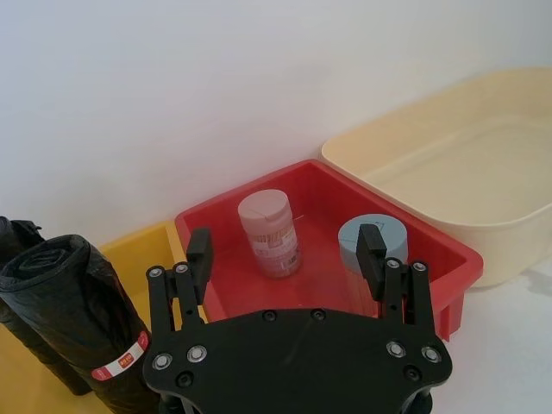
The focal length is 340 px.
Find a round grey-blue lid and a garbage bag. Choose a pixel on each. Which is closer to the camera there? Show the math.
Round grey-blue lid: pixel (392, 228), depth ≈ 25.5 cm
Garbage bag: pixel (62, 286), depth ≈ 16.4 cm
Compare the depths: 16.4 < 25.5
Answer: garbage bag
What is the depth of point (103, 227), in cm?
35.7
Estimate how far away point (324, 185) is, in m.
0.399
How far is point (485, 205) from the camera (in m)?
0.402
